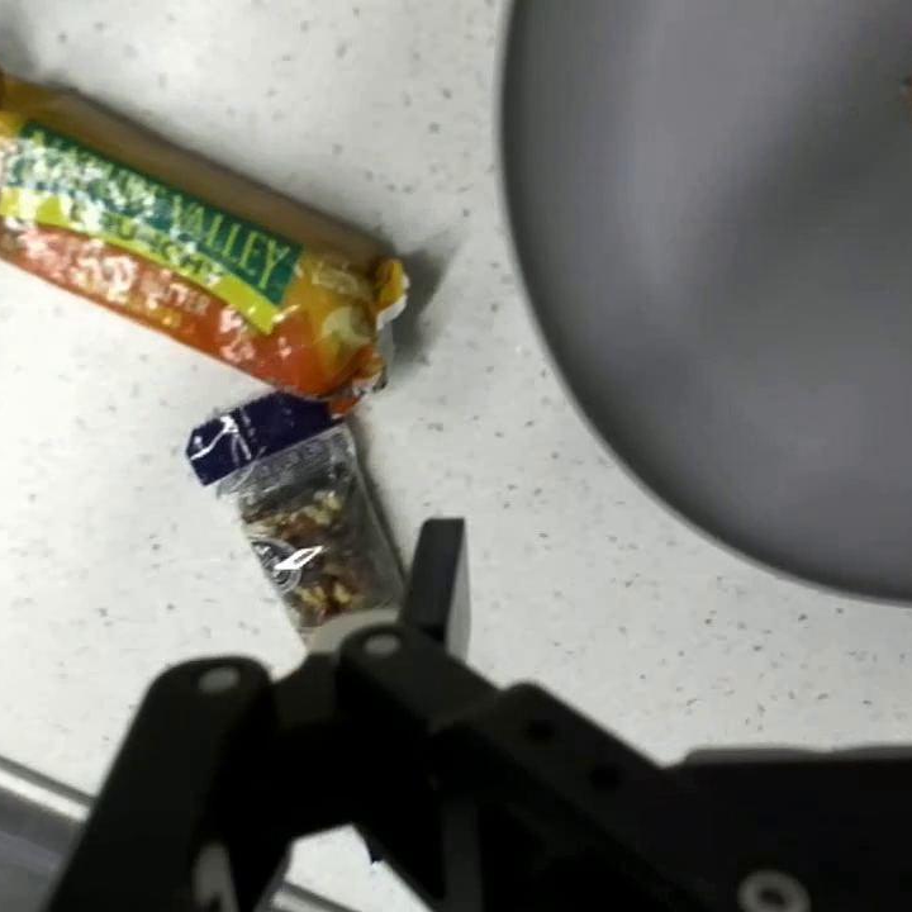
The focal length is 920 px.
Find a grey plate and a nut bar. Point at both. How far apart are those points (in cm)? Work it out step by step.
Grey plate: pixel (830, 299), depth ≈ 24.8 cm
Nut bar: pixel (19, 169), depth ≈ 20.9 cm
Gap in the image plane ≈ 19.7 cm
Depth gap = 24.8 - 20.9 = 3.9 cm
Total distance = √(gap in the image plane² + depth gap²) = √(19.7² + 3.9²) = 20.1 cm
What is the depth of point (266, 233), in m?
0.218
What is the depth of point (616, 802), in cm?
7.9
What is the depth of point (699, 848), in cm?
7.4
